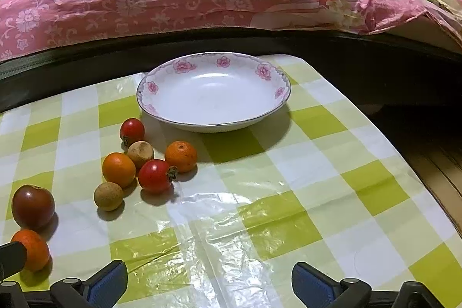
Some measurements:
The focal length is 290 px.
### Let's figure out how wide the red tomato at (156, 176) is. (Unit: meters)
0.031 m, roughly.

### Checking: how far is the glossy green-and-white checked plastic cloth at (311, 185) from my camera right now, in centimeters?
It's 25.9 cm away.

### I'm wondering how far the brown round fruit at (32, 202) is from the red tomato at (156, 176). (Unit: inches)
Around 4.5 in.

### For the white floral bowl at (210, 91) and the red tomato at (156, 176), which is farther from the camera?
The white floral bowl sits farther back.

